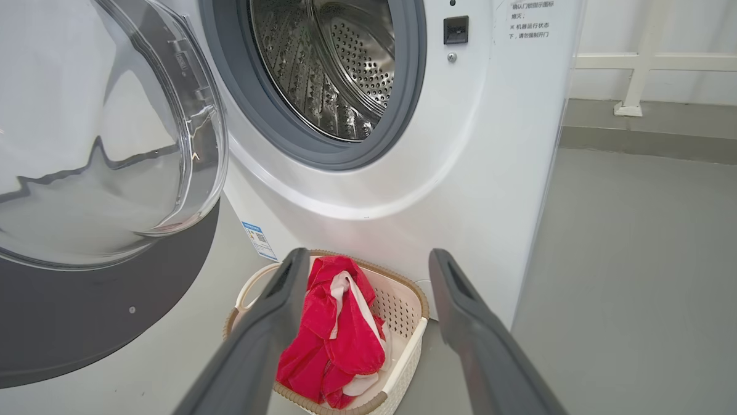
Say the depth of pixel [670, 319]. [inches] 19.9 inches
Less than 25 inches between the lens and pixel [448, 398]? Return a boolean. true
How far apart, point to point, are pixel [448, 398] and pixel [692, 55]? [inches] 46.0 inches
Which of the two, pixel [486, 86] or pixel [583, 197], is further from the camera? pixel [583, 197]
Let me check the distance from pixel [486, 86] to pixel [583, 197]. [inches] 28.1 inches
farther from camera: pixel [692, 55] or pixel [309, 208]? pixel [692, 55]
